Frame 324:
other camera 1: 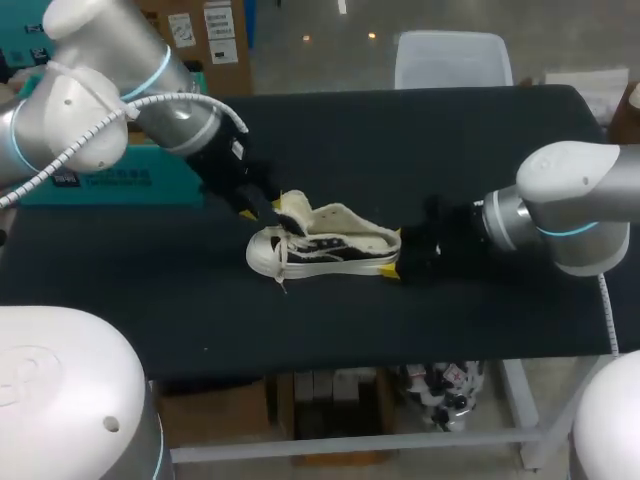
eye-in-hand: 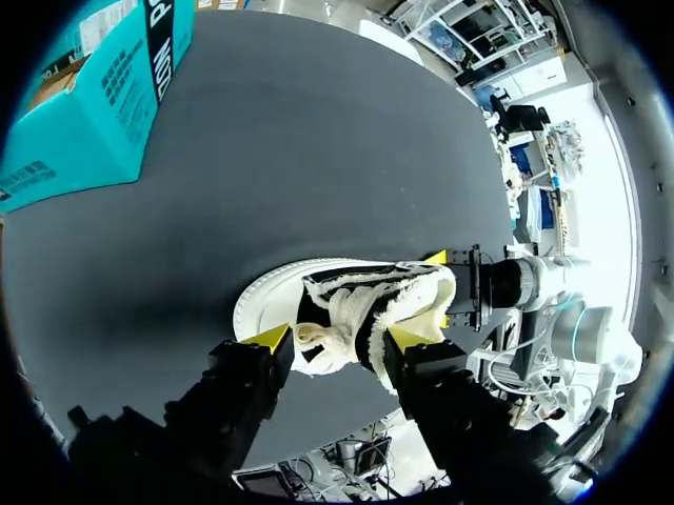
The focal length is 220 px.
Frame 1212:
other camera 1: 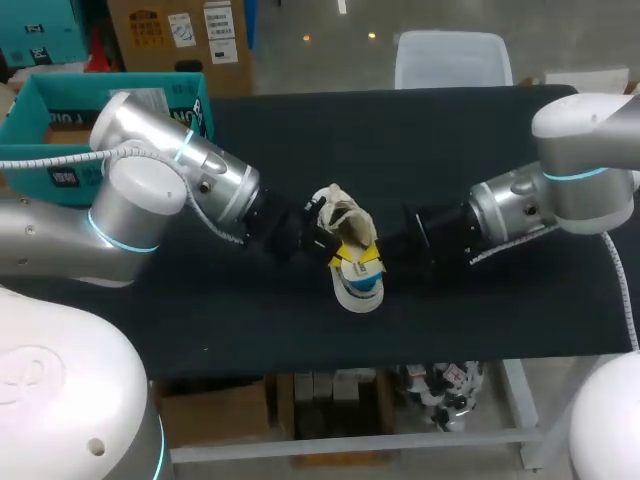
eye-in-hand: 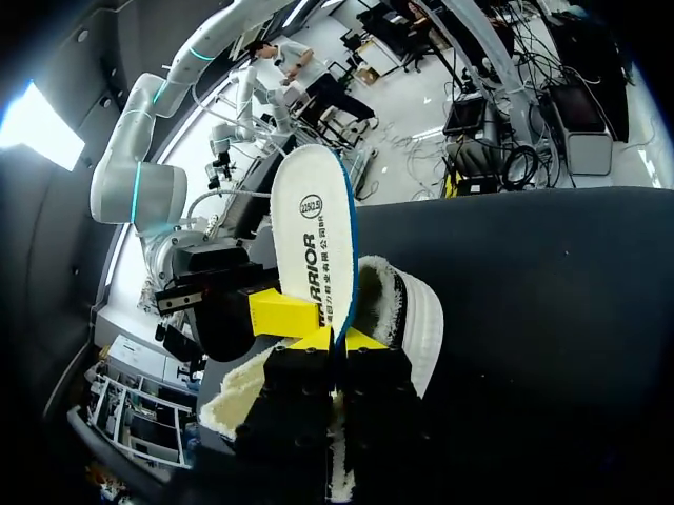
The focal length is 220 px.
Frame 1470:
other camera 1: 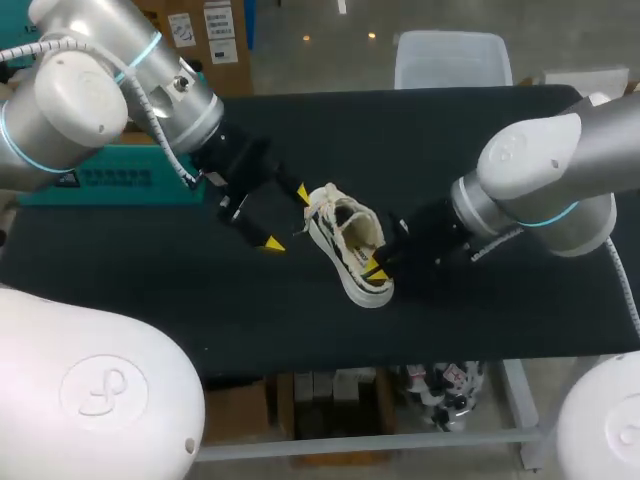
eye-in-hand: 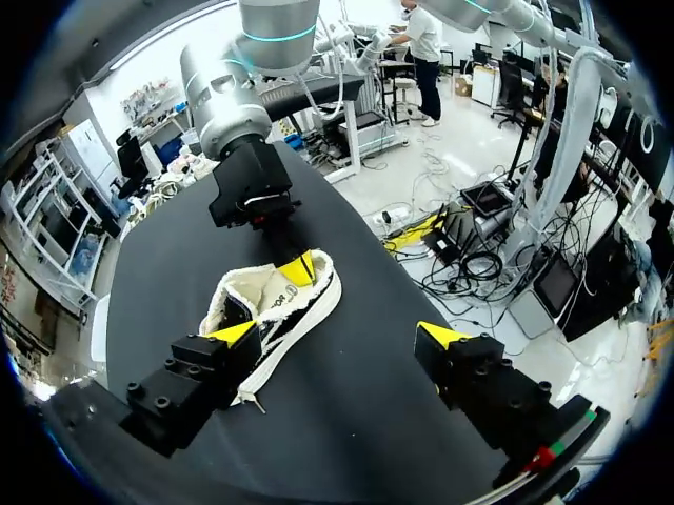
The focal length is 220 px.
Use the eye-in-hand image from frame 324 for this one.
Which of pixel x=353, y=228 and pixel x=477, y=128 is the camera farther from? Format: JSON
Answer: {"value": "pixel x=477, y=128"}
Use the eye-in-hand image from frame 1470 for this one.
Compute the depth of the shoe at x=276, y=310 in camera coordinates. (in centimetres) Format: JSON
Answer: {"value_cm": 20.0}
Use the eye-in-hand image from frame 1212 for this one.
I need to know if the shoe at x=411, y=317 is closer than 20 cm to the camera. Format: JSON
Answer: {"value": true}
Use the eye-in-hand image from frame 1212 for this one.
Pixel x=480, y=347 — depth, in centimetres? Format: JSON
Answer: {"value_cm": 10.4}
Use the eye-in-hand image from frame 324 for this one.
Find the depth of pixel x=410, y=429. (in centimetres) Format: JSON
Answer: {"value_cm": 134.2}
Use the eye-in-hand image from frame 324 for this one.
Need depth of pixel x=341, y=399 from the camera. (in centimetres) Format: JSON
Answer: {"value_cm": 23.0}
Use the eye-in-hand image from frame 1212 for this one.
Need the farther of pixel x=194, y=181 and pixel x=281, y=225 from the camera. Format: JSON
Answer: {"value": "pixel x=194, y=181"}
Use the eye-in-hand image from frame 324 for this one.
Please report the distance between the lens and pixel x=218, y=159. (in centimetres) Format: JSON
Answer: {"value_cm": 18.5}
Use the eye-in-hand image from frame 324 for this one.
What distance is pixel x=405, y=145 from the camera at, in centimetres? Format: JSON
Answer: {"value_cm": 31.2}
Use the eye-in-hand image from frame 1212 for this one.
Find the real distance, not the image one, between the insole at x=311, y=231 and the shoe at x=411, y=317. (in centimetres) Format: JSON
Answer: {"value_cm": 7.3}
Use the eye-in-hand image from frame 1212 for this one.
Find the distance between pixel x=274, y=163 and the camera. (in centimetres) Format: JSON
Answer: {"value_cm": 117.6}
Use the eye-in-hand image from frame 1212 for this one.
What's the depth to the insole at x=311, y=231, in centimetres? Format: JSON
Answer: {"value_cm": 11.8}
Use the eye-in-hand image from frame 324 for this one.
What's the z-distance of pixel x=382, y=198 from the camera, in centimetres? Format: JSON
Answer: {"value_cm": 27.8}
